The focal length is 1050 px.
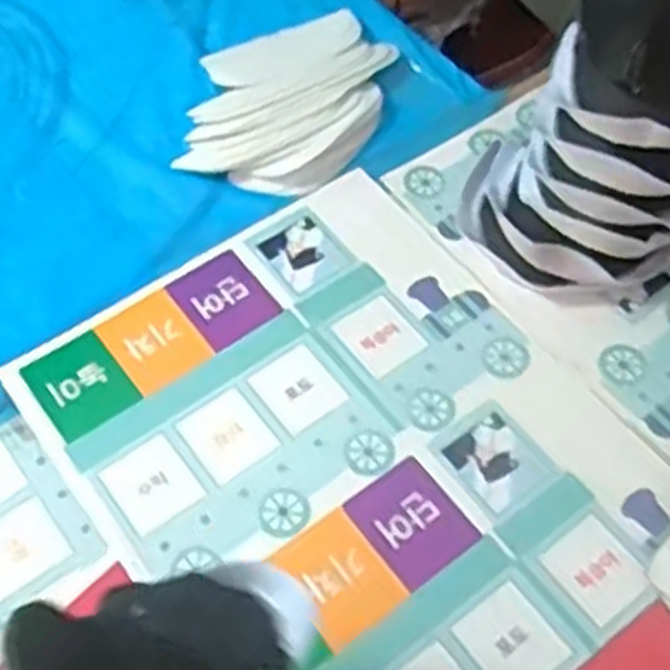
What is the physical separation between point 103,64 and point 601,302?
0.583 metres

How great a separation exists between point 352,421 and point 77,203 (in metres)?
0.355

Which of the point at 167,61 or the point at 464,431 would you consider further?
the point at 167,61

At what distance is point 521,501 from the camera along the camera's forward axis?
2.737 ft

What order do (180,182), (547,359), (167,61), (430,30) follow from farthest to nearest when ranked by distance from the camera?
1. (430,30)
2. (167,61)
3. (180,182)
4. (547,359)

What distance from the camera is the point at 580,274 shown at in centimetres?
93.3

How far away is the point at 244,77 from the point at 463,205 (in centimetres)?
27.9

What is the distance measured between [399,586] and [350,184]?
399 mm

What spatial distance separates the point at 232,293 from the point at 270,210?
0.336 feet

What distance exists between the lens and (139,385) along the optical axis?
0.893 meters

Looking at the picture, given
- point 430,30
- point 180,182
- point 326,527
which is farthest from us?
point 430,30

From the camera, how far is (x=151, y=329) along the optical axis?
91.9 centimetres

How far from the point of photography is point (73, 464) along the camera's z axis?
85.6cm

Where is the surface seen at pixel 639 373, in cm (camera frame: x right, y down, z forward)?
(25.8, 3.2, 89.7)

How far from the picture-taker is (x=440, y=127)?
3.455 feet

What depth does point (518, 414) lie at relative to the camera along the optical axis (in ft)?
2.876

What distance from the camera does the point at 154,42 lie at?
113.6 centimetres

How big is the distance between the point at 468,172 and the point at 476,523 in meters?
0.363

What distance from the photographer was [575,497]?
834mm

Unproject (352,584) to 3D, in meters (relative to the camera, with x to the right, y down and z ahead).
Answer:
(0.013, 0.185, 0.798)

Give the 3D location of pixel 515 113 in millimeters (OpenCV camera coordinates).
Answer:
(184, -226, 1059)

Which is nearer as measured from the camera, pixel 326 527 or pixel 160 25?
pixel 326 527

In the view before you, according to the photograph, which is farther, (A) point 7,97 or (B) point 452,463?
(A) point 7,97
